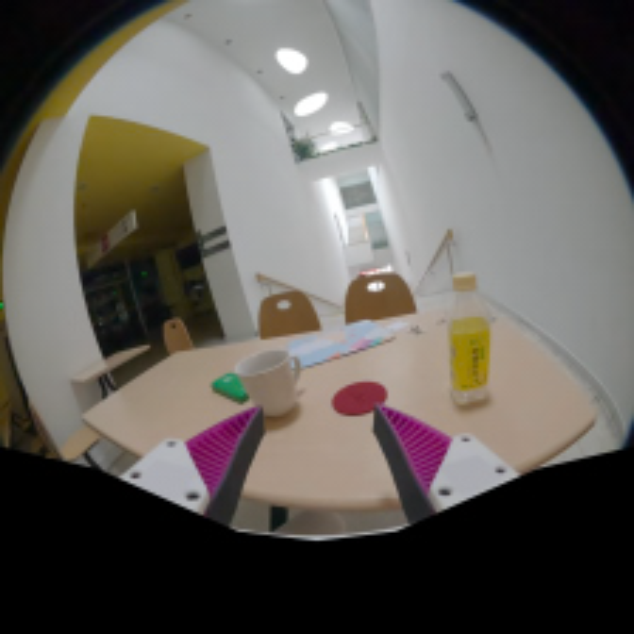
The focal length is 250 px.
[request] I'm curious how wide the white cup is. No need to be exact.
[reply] 8 centimetres.
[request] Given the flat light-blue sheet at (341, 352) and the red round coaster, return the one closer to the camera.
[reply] The red round coaster.
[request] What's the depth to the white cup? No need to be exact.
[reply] 36 centimetres.
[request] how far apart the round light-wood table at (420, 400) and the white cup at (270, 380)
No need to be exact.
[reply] 22 centimetres.
